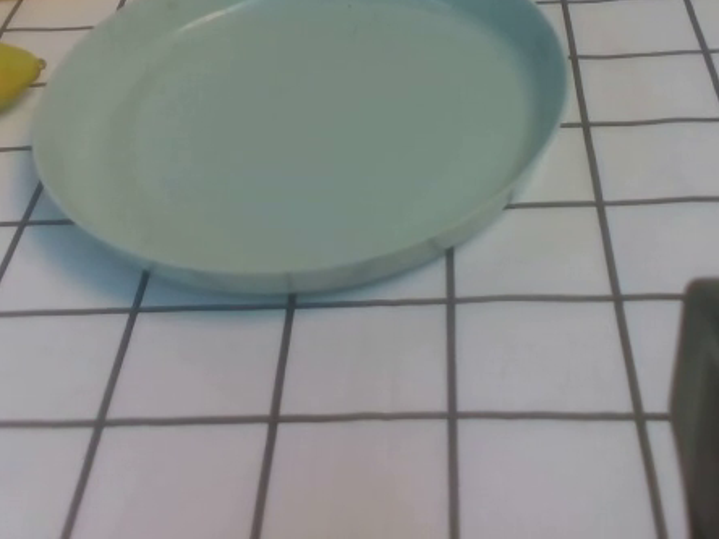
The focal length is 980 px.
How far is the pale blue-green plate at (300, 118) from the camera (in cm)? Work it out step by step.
Actual span ≈ 18.8 cm
Edges: (39, 173), (565, 68)
Span in the image = √((565 − 39)² + (173 − 68)²) = 536 px
Distance from the camera = focal length × actual span / span in the image = 980 × 18.8 / 536 = 34.4 cm
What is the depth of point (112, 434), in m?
0.274
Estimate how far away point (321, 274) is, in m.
0.291
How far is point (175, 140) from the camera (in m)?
0.368
